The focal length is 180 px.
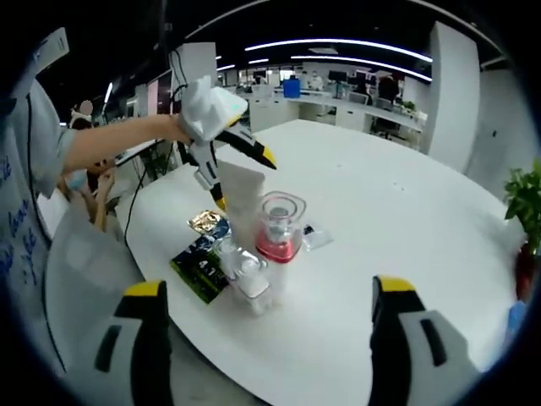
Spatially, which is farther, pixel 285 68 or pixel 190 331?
pixel 285 68

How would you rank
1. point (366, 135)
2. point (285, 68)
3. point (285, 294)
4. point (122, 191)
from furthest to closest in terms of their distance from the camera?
1. point (285, 68)
2. point (122, 191)
3. point (366, 135)
4. point (285, 294)

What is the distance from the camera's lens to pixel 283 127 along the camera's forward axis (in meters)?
0.927

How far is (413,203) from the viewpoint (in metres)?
0.376

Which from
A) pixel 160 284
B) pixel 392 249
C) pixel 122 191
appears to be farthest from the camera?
pixel 122 191

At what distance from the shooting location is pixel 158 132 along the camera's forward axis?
0.206m

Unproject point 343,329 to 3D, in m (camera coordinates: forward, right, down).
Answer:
(0.179, 0.100, 0.172)

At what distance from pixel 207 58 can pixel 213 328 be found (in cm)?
503.0

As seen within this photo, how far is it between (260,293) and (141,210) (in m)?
0.424

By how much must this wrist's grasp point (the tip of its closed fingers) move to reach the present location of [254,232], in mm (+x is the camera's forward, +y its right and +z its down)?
(42, -26, -26)

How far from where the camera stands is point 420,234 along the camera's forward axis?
0.290 meters

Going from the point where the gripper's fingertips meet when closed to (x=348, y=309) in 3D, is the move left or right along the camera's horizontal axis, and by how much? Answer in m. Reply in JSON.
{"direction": "right", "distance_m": 0.102}

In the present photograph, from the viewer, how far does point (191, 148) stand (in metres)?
0.215

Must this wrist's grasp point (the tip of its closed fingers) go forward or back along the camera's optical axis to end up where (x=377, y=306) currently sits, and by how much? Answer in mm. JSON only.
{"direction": "back", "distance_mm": 57}

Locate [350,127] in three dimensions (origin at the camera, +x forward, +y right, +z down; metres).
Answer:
(2.003, 1.053, -0.971)

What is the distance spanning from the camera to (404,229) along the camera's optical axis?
0.308 metres

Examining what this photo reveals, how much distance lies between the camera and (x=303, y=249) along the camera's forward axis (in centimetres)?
29.6

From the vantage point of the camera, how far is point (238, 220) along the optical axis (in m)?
0.178

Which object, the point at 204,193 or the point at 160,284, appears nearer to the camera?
the point at 160,284

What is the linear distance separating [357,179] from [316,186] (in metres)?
0.139

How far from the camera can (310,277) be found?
0.253 meters

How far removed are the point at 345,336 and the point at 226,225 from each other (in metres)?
0.289

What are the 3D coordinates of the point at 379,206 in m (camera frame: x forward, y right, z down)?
(0.375, 0.270, 0.012)

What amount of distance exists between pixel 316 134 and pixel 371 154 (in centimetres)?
29.6

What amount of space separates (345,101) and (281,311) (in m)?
3.266

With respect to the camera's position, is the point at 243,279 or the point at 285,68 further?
the point at 285,68

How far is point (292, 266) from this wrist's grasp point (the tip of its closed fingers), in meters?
0.154
